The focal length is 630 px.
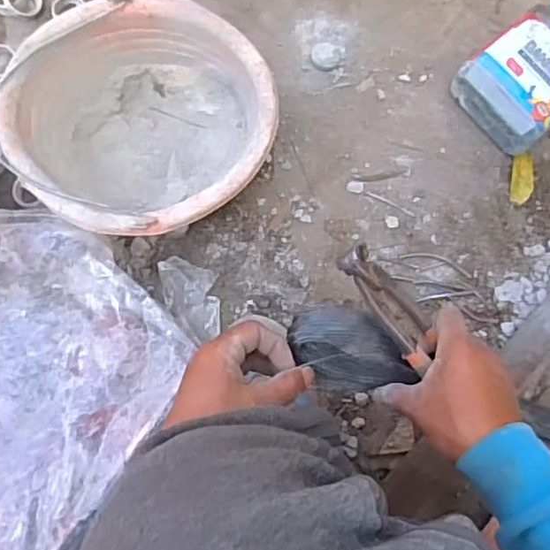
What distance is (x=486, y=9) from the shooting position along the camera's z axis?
80.8cm

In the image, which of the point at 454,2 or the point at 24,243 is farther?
the point at 454,2

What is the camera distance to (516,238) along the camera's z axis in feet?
2.471

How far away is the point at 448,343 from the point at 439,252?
31.1cm

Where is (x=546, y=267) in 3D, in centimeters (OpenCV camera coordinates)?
(33.3, -0.9, 74.2)

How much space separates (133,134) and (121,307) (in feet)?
0.707

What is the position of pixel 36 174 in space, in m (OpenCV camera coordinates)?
(-0.227, -0.097, 0.628)

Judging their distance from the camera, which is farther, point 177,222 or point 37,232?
point 37,232

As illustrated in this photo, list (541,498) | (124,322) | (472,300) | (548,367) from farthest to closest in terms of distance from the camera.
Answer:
(472,300) > (124,322) > (548,367) > (541,498)

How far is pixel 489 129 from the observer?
75.2 cm

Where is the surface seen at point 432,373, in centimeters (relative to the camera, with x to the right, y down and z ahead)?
(11.9, 7.4, 46.5)

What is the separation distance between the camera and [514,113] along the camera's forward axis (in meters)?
0.714

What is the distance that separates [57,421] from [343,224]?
38.9 cm

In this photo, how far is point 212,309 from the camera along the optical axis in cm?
75.7

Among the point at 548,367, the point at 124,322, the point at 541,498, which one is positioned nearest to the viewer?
the point at 541,498

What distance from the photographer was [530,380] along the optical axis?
601mm

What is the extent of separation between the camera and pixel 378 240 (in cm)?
76.5

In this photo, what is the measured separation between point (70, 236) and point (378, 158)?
37.4cm

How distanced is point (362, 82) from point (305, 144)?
0.358ft

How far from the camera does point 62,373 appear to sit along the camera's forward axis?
2.263ft

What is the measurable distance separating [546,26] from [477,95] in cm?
11.5

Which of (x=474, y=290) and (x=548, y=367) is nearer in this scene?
(x=548, y=367)

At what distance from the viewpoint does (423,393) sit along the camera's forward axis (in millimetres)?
468
